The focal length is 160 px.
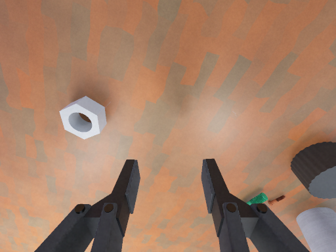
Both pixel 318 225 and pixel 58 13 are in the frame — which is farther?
pixel 318 225

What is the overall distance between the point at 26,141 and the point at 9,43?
10.2cm

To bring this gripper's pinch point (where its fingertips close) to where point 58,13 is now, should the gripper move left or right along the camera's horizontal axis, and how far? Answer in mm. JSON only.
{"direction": "left", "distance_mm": 79}

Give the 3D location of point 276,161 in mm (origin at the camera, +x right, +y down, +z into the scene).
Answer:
(121, 39, 176)

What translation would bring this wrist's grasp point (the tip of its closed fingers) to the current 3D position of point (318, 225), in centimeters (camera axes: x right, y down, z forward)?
(19.0, 9.6, 8.4)

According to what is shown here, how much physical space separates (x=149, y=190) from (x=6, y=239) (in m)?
0.345

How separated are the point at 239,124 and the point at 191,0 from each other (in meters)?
0.109

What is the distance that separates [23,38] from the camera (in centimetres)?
12.1

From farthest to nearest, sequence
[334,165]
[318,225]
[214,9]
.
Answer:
[318,225] > [334,165] > [214,9]

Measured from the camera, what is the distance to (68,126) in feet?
0.467

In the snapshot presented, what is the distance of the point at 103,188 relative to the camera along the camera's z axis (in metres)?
0.215

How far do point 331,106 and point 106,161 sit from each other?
0.753 feet

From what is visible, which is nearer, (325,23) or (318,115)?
(325,23)

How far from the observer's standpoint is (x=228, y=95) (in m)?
0.138

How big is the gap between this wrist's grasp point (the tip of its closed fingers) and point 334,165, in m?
0.145

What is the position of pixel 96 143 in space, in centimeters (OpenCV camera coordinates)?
(-7.8, 1.9, 17.4)

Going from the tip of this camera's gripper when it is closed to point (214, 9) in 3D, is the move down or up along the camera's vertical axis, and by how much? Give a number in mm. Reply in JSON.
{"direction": "up", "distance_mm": 111}

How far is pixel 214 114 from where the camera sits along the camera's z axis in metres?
0.149

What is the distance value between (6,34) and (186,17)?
136mm

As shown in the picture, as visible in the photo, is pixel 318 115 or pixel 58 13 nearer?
pixel 58 13

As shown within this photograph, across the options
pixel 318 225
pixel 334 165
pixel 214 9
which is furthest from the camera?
pixel 318 225

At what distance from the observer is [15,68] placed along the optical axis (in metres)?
0.134

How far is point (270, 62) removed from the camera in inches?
4.82

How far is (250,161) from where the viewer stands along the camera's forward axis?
0.585 feet

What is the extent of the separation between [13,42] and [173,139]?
15.5 centimetres

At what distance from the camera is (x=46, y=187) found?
0.723 ft

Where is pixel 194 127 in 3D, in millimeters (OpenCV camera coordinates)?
(26, 2, 157)
